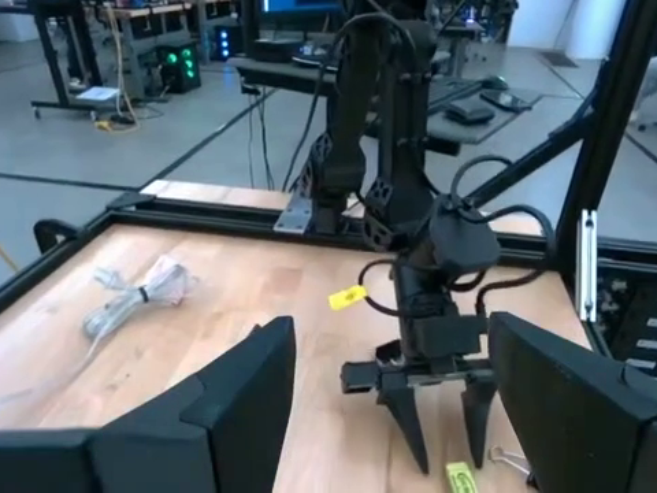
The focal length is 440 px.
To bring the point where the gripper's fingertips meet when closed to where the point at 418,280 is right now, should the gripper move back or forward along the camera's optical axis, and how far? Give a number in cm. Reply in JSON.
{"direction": "forward", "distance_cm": 31.3}

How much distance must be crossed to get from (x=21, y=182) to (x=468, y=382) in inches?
132.99

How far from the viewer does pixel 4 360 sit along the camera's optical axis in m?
0.49

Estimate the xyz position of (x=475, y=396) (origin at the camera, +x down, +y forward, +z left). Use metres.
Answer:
(0.136, 0.393, -0.133)

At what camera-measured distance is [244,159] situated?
3.29 meters

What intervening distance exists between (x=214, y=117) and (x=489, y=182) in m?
3.95

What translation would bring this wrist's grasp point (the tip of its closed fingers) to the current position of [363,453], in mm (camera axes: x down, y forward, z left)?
(168, 290, -17)

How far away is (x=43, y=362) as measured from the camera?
0.49 meters

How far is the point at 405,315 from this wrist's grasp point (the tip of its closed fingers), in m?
0.32

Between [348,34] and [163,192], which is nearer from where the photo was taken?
[348,34]

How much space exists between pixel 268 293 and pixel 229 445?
53.9 cm

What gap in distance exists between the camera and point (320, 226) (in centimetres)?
70.2

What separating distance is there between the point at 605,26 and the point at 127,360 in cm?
580.2

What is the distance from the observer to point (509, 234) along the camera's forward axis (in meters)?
0.71

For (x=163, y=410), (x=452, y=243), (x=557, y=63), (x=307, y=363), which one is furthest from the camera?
(x=557, y=63)

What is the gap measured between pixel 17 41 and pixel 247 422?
7.47 m

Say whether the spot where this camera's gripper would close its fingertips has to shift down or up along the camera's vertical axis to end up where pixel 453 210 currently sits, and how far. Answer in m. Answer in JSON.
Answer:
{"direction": "up", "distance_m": 0.052}

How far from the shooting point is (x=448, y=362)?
40.4 centimetres

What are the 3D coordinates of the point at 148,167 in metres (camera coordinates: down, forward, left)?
(-0.552, 3.166, 1.261)

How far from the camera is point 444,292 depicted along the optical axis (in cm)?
42.2

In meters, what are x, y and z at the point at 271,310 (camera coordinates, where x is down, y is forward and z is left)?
(0.082, 0.571, 0.072)

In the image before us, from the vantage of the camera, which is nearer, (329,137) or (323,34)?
(329,137)

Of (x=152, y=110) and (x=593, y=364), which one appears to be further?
(x=152, y=110)

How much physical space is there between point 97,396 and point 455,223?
39.1cm

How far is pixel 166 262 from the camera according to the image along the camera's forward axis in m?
0.58

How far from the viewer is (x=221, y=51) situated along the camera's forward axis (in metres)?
5.64

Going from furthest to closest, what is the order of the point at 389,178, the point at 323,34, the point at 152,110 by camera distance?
the point at 152,110
the point at 323,34
the point at 389,178
